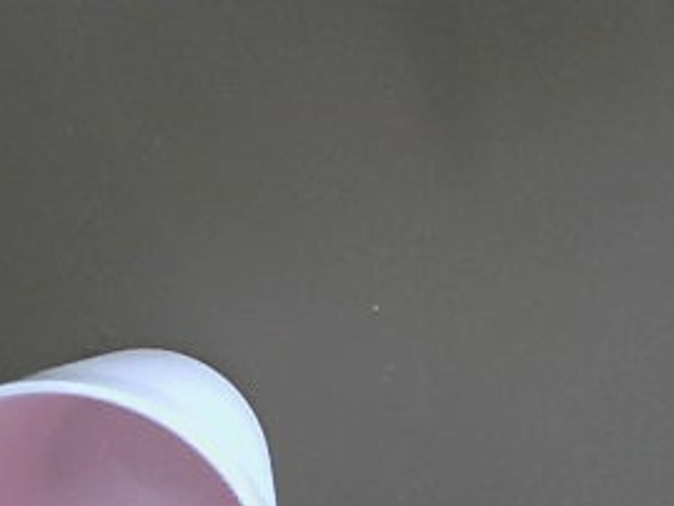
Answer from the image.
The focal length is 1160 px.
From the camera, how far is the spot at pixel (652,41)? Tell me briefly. Maybe 0.263 metres.
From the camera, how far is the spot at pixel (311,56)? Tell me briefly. Maybe 0.266 metres.
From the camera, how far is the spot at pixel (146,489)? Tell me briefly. Maybe 0.278 metres.
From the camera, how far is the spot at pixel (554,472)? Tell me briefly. Maybe 0.274 metres.
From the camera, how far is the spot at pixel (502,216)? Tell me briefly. Maybe 0.268 metres.
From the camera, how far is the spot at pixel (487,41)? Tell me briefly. Maybe 0.264 metres.
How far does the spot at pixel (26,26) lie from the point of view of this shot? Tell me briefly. Around 0.268 metres.
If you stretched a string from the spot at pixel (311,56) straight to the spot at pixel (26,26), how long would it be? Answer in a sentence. I get 0.067 metres.
